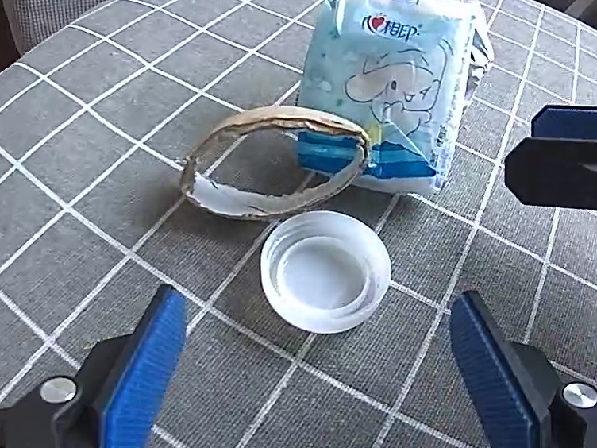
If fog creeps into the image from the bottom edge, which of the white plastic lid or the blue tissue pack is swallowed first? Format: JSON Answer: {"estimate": "the white plastic lid"}
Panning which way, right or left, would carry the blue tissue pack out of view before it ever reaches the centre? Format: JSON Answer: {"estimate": "left"}
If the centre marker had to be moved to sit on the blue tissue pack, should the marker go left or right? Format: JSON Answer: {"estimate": "right"}
